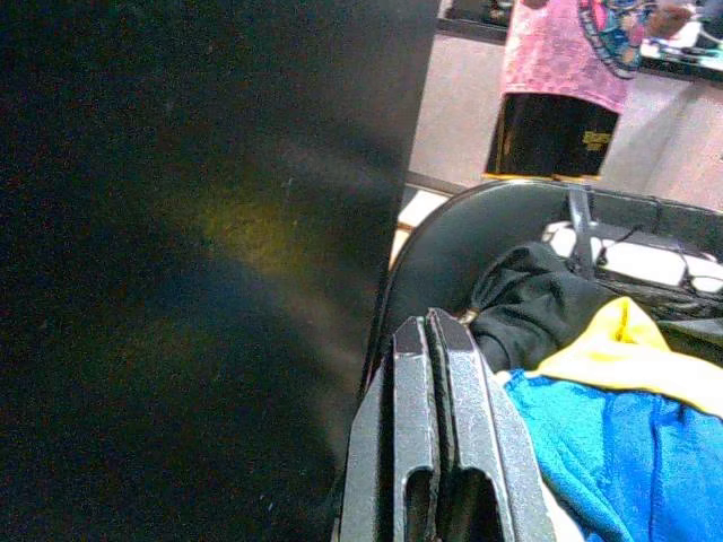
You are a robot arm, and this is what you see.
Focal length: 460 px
If you stretched a string from the spot at (564,271) straight to the black garment at (542,311), how long would it be? Use centimetres.
Answer:
3.9 centimetres
How far does the camera sit from the spot at (516,79)? Use centimetres.
Answer:
103.6 centimetres
If I'm looking through this camera, how far away is the spot at (552,379)? Use centimetres.
Answer:
29.6 centimetres
Where along the depth axis is the black garment at (542,311), counting from the camera? Use centimetres.
Answer:
31.9 centimetres
Hey, which is nearer the camera, the spot at (526,460) or the spot at (564,271)?
Answer:
the spot at (526,460)
Looking at this photo, what's the depth of the spot at (574,260)? Use centimetres.
Answer:
36.3 centimetres
Camera-to-spot at (486,312) range? Use centimetres.
Answer:
33.2 centimetres
the depth at the spot at (595,279)? Use centimetres.
Answer:
35.7 centimetres
